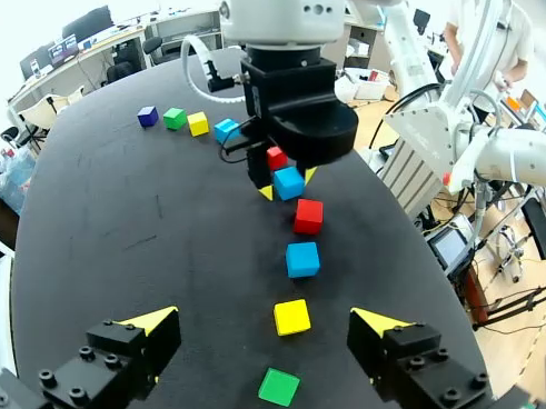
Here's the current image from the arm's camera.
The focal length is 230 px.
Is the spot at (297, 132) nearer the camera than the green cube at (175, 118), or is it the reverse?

the spot at (297, 132)

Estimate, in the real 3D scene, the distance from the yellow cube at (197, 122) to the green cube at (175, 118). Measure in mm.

52 millimetres

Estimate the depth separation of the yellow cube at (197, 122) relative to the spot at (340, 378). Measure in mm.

182 millimetres

